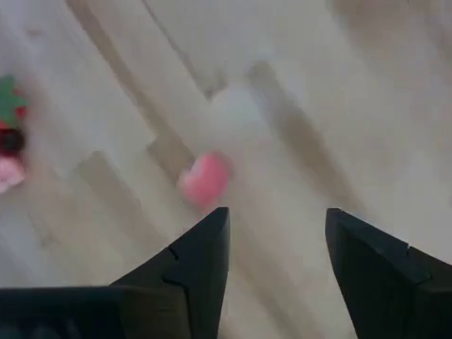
<question>If a person nudged the small pink wrinkled berry at [4, 173] into line with the gripper, toward which side of the image would they nudge it?</question>
<answer>right</answer>
<question>Along the gripper's pointing axis, does a displacement of 0.2 meters leave the fingertips short of the plane level with the dark red berry at [8, 139]? (yes/no)</question>
<answer>no</answer>
<question>Say right or left: where are the gripper jaws relative to the dark red berry at [8, 139] in the photo?</question>
<answer>right</answer>
<question>Looking at this image, if the gripper moves 0.2 meters forward, will the fingertips travel beyond the small pink wrinkled berry at [4, 173]? (yes/no)</question>
<answer>yes</answer>
